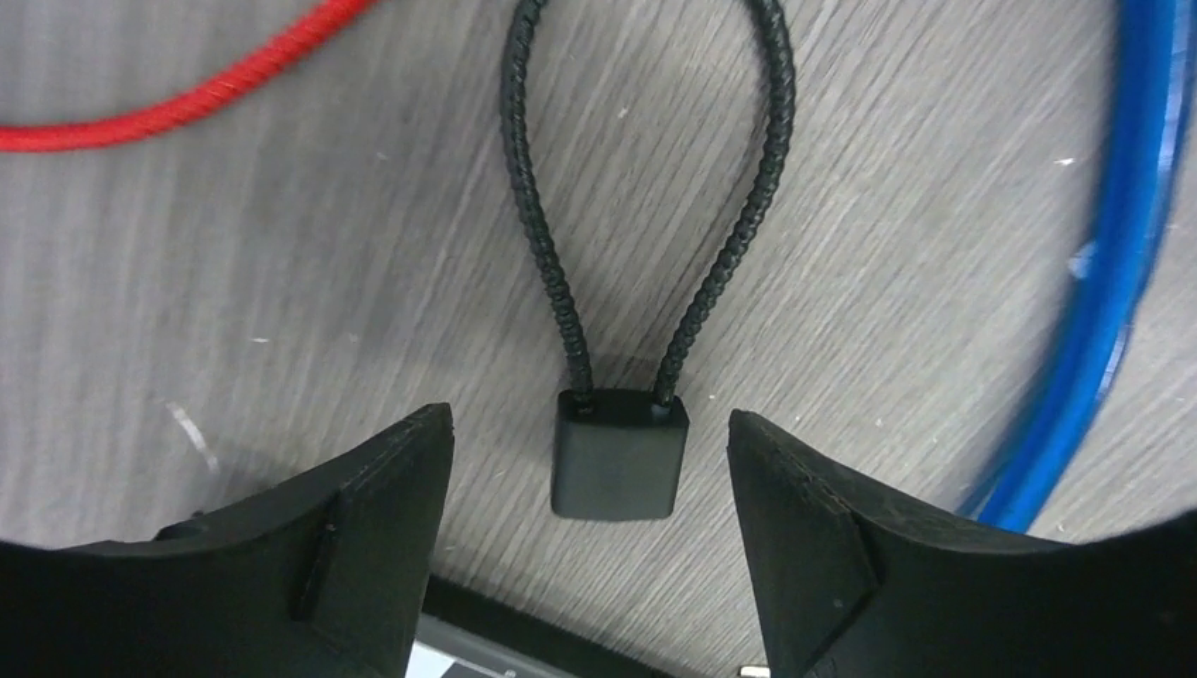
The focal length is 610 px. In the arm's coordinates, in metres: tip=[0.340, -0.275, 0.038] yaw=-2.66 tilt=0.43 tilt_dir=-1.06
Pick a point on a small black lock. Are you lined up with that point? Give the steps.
Small black lock: at (621, 438)
Spot straight below the gripper: (585, 407)
Error right in the image ≈ 0.009 m
Error up in the image ≈ -0.007 m
Image right, in the arm's axes = (cos(yaw), sin(yaw)) = (cos(-2.66), sin(-2.66)) = (-0.886, -0.463)
Image up, in the arm's axes = (-sin(yaw), cos(yaw)) = (0.463, -0.886)
Move = error right * image right + error up * image up = 0.009 * (-0.886, -0.463) + (-0.007) * (0.463, -0.886) = (-0.011, 0.002) m
Target = tip + move = (0.340, -0.275) + (-0.011, 0.002) = (0.329, -0.273) m
Length of the move = sqrt((-0.011)^2 + 0.002^2) = 0.011 m
Lined up (within 0.02 m)? 0.011 < 0.02, so yes
